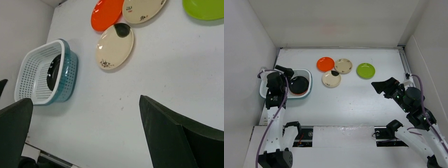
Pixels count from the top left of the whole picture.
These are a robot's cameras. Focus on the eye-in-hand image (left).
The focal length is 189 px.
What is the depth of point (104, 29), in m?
0.631
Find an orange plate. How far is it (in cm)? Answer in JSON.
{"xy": [107, 10], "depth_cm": 65.1}
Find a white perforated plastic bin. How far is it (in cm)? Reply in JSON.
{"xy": [37, 75], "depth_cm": 90.2}
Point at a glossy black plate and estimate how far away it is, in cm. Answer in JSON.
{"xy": [53, 71], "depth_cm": 75.3}
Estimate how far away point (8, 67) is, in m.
0.868
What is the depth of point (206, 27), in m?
0.395
